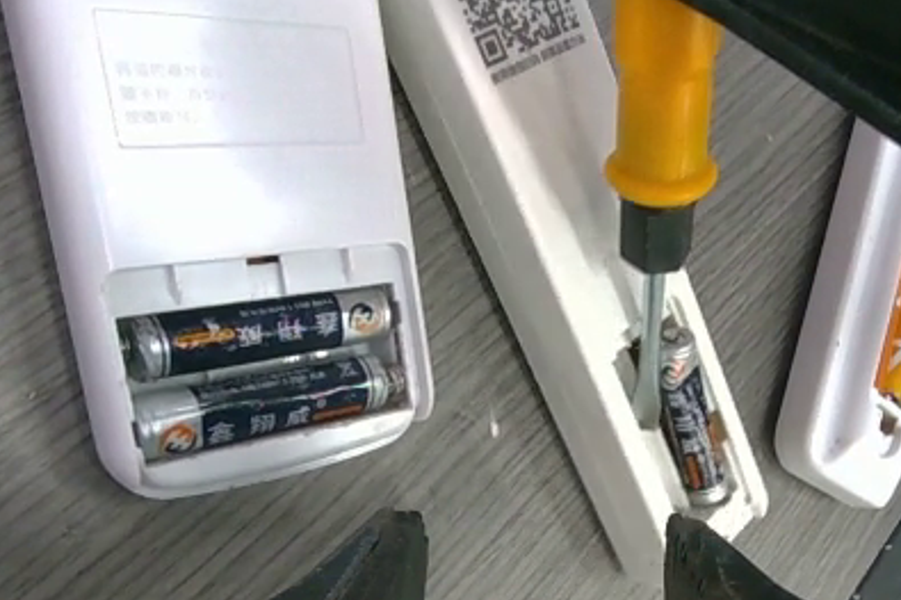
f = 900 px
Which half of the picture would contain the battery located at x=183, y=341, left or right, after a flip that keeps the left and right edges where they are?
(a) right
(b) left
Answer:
b
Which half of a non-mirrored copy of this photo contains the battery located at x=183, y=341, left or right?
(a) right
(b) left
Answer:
b
